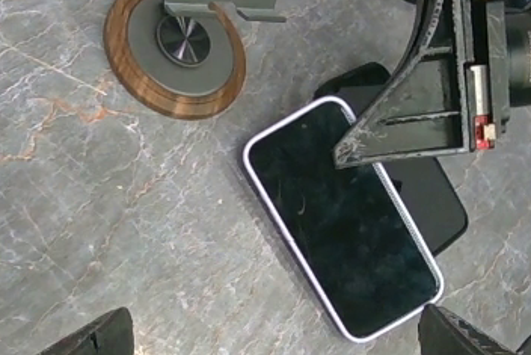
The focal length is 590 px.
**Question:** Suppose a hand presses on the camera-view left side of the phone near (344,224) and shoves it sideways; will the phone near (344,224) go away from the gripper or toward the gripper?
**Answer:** away from the gripper

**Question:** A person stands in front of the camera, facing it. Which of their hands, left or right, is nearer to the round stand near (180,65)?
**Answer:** right

